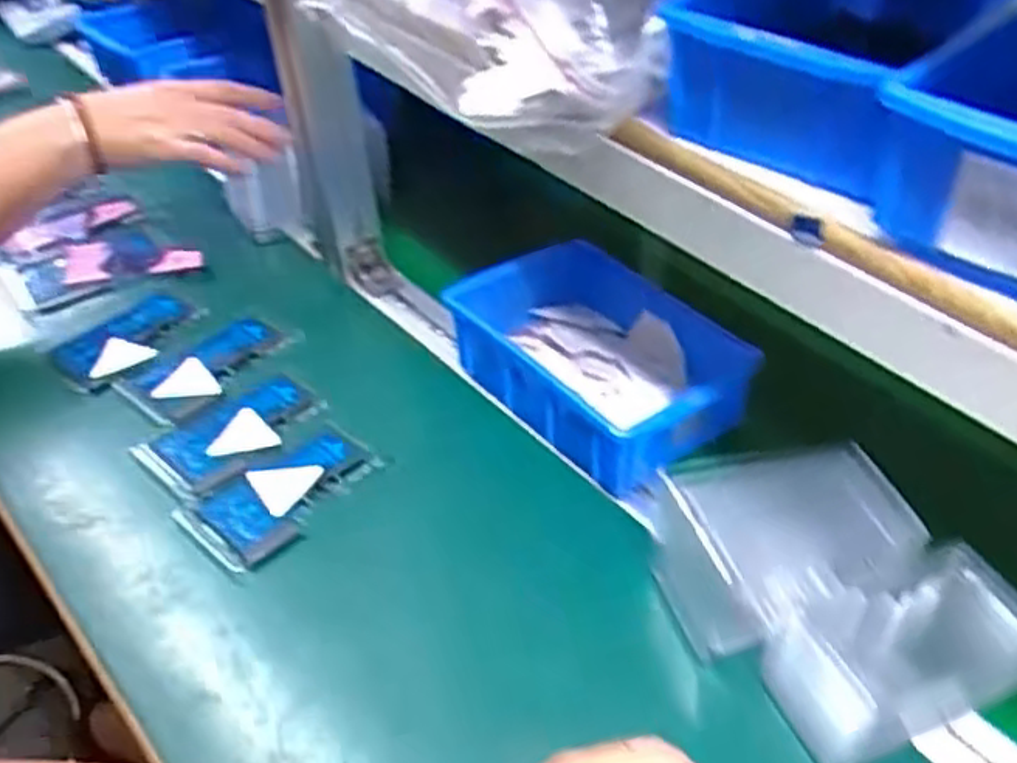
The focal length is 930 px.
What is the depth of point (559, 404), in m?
0.63
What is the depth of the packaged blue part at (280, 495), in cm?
60.0
